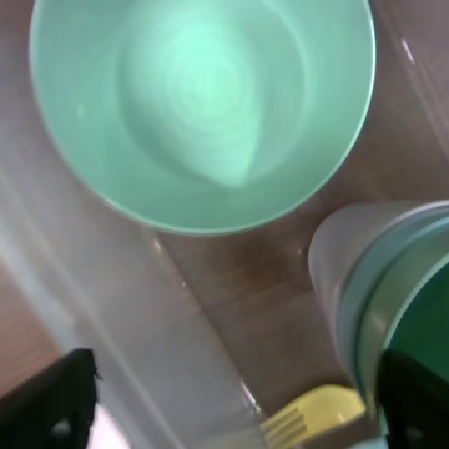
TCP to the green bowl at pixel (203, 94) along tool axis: 12.6 centimeters
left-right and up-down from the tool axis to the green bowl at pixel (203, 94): 1.7 centimeters left, 4.4 centimeters up
